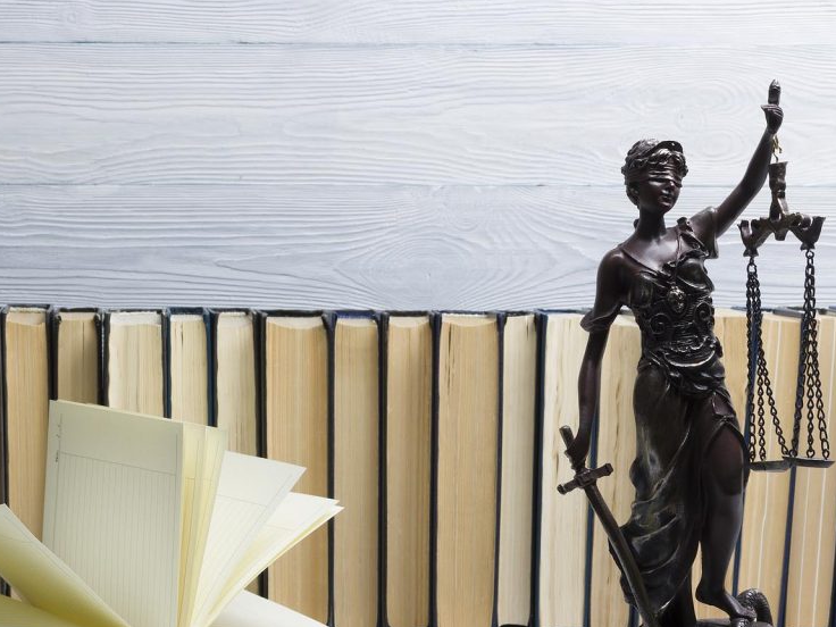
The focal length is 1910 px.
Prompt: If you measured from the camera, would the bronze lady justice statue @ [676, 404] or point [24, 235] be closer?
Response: The bronze lady justice statue @ [676, 404] is in front.

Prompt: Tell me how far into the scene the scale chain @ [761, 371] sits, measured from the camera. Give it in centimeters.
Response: I'd say 102.6 centimeters.

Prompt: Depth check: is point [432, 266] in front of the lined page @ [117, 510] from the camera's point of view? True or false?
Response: False.

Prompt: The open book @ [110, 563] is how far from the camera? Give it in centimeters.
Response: Around 108.0 centimeters.

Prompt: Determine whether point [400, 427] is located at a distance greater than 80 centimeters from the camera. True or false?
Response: True.

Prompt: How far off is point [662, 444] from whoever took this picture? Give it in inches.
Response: Close to 39.1 inches.

